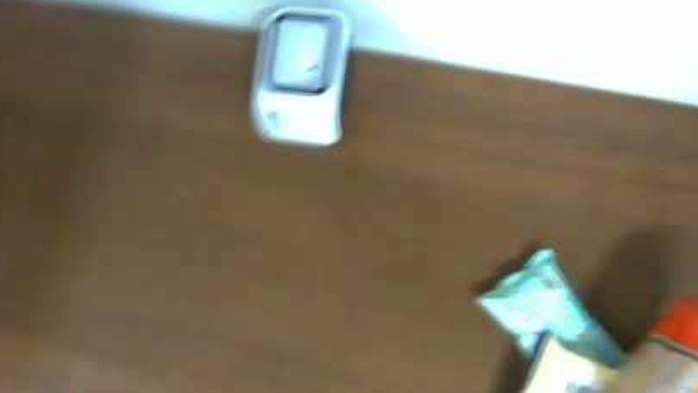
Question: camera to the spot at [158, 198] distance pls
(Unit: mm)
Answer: Approximately 640 mm.

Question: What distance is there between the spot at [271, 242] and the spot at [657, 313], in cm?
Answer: Close to 39.6 cm.

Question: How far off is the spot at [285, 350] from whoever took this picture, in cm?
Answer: 54.9 cm.

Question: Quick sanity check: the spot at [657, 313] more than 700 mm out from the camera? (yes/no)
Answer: No.

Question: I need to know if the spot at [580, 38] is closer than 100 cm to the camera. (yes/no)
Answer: Yes.

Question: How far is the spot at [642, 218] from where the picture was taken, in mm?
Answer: About 566 mm.

